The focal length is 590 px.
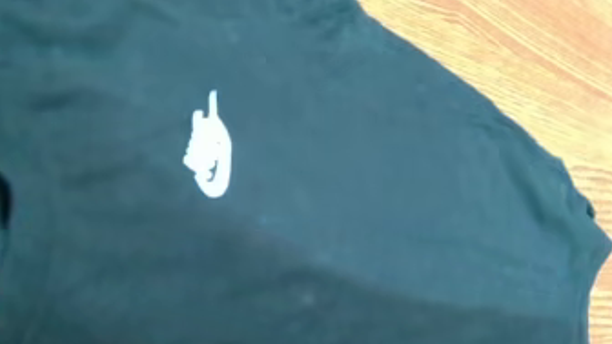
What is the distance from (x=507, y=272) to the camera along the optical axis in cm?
45.5

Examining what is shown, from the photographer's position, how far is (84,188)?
0.233 meters

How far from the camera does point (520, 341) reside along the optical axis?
452 millimetres

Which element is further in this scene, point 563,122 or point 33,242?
point 563,122

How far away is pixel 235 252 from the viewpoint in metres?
0.281

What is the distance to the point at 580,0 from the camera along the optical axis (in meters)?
0.638

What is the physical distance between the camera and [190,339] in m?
0.255

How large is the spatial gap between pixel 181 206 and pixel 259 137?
60mm

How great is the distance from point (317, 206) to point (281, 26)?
10.0 centimetres

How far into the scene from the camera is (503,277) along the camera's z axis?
0.449m

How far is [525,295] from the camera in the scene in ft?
1.538

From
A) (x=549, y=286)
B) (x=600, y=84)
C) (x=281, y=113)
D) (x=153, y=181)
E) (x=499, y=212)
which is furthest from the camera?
(x=600, y=84)

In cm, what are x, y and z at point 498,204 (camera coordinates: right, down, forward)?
(14.5, 2.5, 45.9)

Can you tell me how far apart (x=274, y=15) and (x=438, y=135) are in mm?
154

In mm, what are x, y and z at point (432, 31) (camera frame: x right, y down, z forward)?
(89, -99, 431)

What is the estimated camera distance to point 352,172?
0.348 m

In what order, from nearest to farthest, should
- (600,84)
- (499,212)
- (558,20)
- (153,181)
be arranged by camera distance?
(153,181) → (499,212) → (558,20) → (600,84)

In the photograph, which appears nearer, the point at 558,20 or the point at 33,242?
the point at 33,242

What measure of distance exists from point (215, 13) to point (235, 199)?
93 mm

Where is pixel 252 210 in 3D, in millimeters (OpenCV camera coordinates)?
(-27, 19, 292)

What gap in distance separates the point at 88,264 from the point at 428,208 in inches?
9.30

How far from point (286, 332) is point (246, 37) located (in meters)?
0.152

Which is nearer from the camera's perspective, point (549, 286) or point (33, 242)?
point (33, 242)
